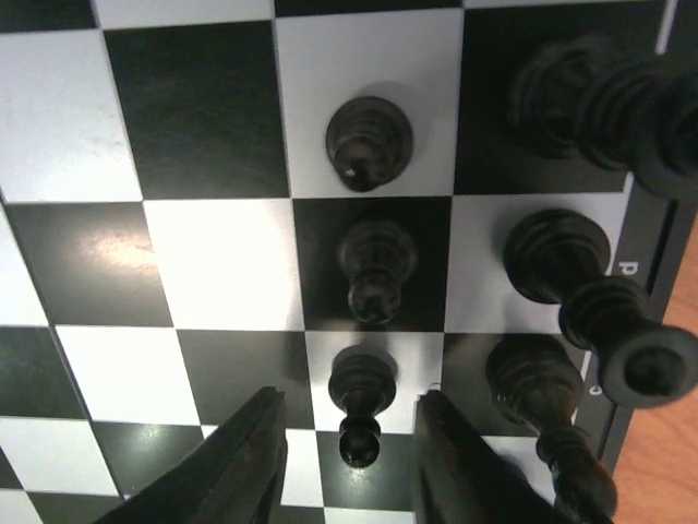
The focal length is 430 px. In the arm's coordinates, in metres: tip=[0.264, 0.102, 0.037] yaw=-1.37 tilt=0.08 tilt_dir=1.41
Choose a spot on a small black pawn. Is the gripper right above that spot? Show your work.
Small black pawn: at (362, 381)
Going straight down, the gripper lands at: (354, 412)
Error right in the image ≈ 0.001 m
Error up in the image ≈ 0.007 m
Image right, in the arm's axes = (cos(yaw), sin(yaw)) = (cos(-1.37), sin(-1.37)) = (0.199, -0.980)
Image up, in the arm's axes = (-sin(yaw), cos(yaw)) = (0.980, 0.199)
Move = error right × image right + error up × image up = 0.001 × (0.199, -0.980) + 0.007 × (0.980, 0.199) = (0.007, 0.000) m
Goal = tip + move = (0.264, 0.102) + (0.007, 0.000) = (0.271, 0.102) m
Length of the move = √(0.007² + 0.000²) = 0.007 m
Lined up (within 0.02 m)? 0.007 < 0.02, so yes
